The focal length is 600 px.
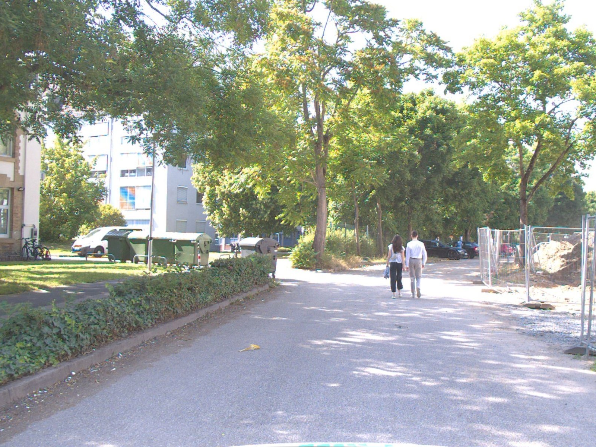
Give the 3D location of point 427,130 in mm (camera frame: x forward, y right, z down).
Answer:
(36148, 7797, -5386)

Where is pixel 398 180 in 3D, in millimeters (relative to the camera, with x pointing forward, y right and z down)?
(36505, 6128, -2503)

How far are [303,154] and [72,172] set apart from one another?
964 inches

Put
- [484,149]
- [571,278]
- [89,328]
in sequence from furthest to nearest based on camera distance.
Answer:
[484,149] > [571,278] > [89,328]

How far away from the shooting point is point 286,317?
11.5 m

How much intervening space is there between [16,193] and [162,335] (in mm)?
23493

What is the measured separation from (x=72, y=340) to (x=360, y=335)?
15.5 ft

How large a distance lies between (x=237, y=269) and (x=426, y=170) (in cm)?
2566

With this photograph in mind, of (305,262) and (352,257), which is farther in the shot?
(352,257)

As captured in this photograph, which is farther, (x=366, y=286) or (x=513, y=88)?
(x=513, y=88)

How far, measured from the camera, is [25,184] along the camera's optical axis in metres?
29.2

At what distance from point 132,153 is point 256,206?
2182 centimetres

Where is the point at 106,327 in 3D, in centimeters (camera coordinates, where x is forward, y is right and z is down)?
(735, -231, 120)

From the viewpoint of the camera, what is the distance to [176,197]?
189 ft

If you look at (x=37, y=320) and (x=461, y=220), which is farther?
(x=461, y=220)

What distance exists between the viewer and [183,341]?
335 inches

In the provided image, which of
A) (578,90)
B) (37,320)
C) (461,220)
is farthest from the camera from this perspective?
(461,220)

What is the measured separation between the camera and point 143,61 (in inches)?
387

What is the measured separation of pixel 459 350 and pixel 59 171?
40.8m

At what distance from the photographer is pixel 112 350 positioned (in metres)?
7.14

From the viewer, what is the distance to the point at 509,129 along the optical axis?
2488cm

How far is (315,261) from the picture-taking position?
88.4 feet

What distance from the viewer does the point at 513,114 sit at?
24.6 metres
